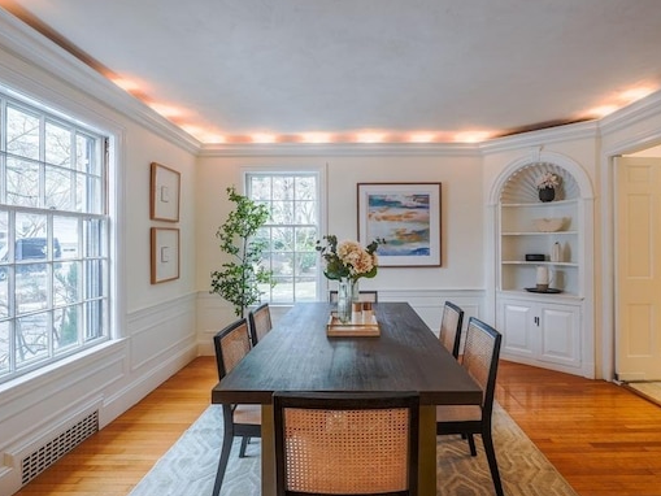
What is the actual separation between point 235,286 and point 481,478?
2908 millimetres

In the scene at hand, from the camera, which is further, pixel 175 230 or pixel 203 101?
pixel 175 230

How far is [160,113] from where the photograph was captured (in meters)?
3.71

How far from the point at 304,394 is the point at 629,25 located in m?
2.57

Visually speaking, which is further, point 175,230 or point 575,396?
point 175,230

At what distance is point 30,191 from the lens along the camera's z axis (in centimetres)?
240

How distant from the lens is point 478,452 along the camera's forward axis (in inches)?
94.1

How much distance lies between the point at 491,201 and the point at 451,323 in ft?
7.20

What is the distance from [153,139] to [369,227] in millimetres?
2426

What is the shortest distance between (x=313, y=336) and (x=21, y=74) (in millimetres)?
2186

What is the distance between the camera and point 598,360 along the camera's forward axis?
3.57 m

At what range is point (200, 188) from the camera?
466 centimetres

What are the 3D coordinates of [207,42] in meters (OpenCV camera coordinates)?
(-0.74, -1.26, 2.33)

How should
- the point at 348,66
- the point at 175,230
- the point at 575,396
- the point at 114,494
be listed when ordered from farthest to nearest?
the point at 175,230 → the point at 575,396 → the point at 348,66 → the point at 114,494

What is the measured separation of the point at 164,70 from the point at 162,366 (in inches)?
105

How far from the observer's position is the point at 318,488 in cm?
128

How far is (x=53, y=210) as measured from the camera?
2543 millimetres

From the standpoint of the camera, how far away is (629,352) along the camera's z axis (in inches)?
136

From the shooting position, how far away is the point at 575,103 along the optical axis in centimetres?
321

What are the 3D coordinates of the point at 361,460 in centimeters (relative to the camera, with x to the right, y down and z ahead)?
(11, 69, 125)

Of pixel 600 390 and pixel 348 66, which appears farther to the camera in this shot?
pixel 600 390

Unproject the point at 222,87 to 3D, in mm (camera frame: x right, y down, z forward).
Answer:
(-847, -1277, 3043)

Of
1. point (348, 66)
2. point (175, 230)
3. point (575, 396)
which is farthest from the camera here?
point (175, 230)
